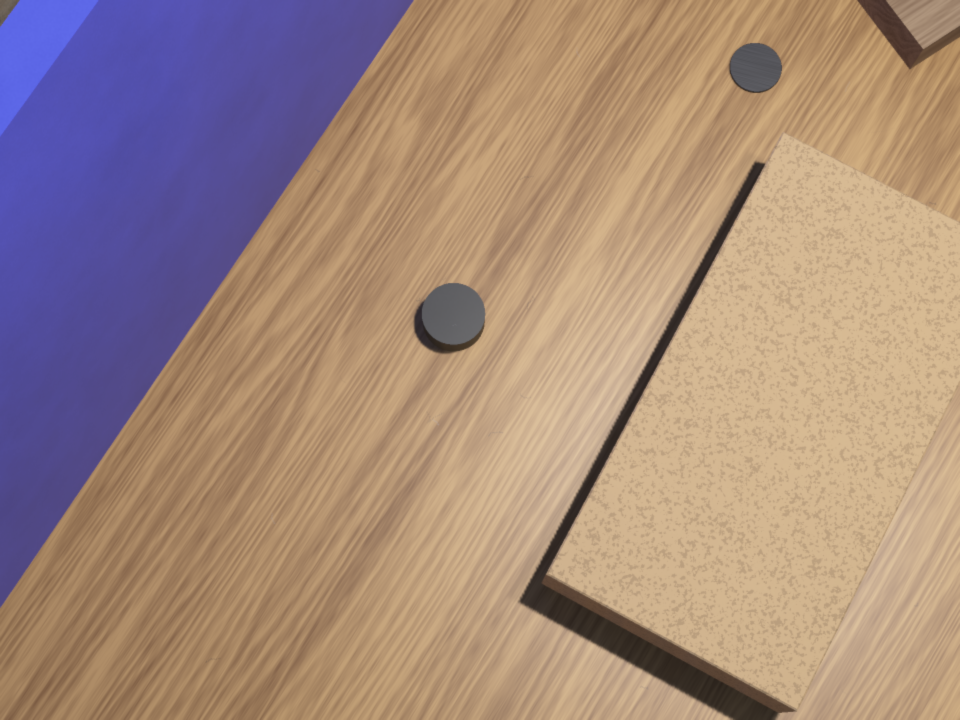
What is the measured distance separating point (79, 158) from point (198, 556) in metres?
0.271

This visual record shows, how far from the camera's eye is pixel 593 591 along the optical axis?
761 millimetres

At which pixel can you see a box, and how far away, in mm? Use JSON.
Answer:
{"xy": [776, 429], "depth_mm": 777}

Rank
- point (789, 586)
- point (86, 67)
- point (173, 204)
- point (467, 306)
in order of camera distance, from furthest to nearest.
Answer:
1. point (467, 306)
2. point (789, 586)
3. point (173, 204)
4. point (86, 67)

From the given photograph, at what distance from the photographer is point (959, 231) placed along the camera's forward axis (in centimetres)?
79.7

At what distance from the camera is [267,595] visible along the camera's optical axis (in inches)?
31.70

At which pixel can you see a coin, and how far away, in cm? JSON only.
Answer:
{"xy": [755, 67], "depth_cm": 86.0}

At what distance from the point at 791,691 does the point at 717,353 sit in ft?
0.494

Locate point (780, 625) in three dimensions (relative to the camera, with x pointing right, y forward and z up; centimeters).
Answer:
(13.0, 75.9, -11.4)

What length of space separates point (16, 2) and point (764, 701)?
1.232 meters

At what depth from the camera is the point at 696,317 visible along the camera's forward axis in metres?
0.787

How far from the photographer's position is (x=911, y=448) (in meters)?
0.776

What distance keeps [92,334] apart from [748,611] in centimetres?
30.1

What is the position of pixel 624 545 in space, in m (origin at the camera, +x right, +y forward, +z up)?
(0.063, 0.765, -0.081)

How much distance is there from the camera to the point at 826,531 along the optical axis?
767mm

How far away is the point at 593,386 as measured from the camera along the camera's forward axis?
2.714ft

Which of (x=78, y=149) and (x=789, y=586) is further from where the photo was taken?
(x=789, y=586)

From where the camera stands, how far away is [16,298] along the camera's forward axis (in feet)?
1.993

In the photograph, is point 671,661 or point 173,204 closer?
point 173,204
